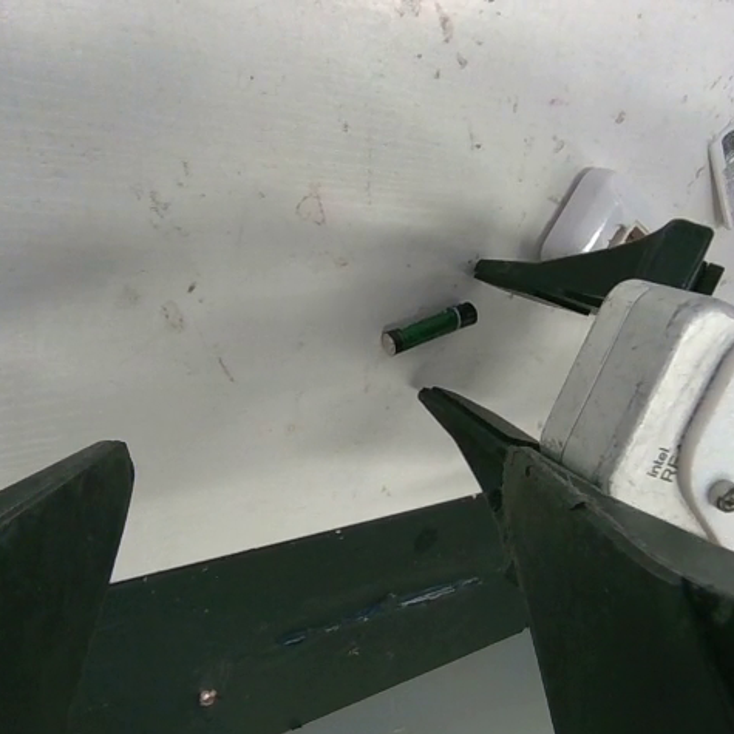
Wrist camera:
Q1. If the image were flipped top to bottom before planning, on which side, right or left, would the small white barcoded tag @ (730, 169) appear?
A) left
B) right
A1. B

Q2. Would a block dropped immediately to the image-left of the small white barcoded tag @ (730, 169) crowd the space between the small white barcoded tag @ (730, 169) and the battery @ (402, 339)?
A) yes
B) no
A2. A

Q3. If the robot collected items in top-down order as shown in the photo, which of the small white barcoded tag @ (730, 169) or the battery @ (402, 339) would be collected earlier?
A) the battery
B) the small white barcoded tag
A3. B

